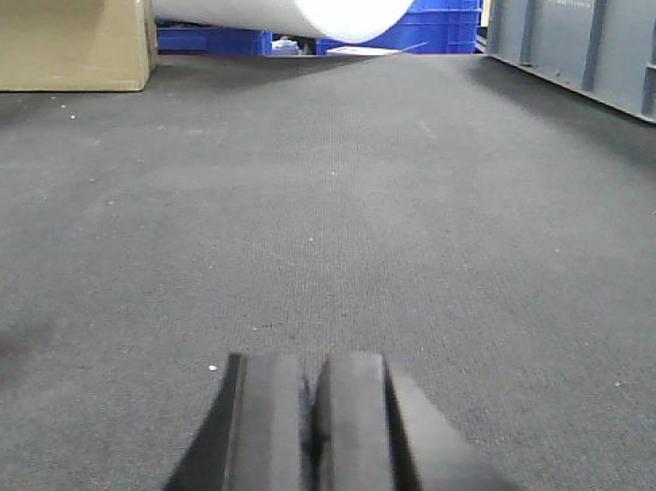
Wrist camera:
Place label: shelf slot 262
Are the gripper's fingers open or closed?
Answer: The gripper looks closed or nearly closed, with its two fingers side by side.
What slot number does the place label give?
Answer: The label gives slot number 262.
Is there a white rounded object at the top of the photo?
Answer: Yes, a white rounded object is partly in view at the top.
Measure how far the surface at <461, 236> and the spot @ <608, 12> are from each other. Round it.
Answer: 54 cm
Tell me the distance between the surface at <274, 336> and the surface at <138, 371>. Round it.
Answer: 8 cm
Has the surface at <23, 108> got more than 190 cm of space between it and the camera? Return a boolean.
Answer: False
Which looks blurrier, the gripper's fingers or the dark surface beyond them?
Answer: The gripper's fingers look blurrier than the dark surface.
